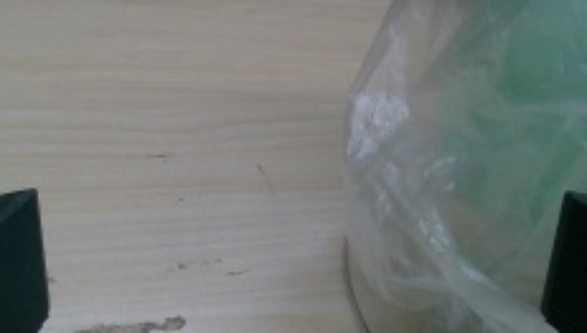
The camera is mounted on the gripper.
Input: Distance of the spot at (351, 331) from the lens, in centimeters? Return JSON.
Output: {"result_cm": 19.5}
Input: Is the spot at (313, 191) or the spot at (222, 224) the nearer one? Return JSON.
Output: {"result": "spot at (222, 224)"}
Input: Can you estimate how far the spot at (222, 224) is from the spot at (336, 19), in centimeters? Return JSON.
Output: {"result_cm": 24.2}
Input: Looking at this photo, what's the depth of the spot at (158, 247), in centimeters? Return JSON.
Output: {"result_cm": 19.4}
